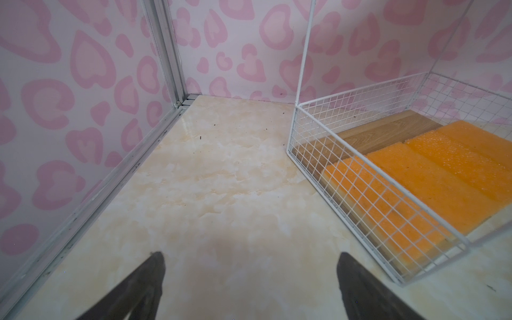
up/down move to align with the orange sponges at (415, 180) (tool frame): 0.03 m down
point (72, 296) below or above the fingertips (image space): below
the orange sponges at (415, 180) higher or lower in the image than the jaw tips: higher
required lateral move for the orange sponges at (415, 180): right
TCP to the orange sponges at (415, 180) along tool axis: 0.12 m
